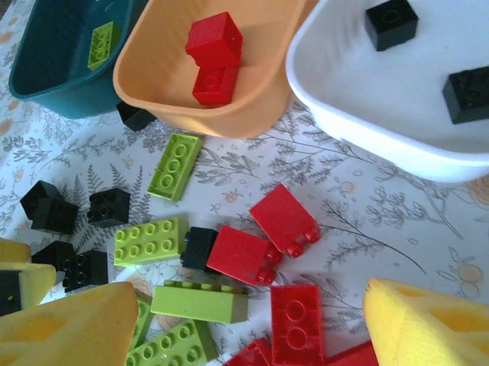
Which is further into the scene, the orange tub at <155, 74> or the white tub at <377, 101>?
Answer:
orange tub
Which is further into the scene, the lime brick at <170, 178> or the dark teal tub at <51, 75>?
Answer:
dark teal tub
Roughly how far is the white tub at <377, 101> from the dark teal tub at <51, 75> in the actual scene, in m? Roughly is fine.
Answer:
0.39
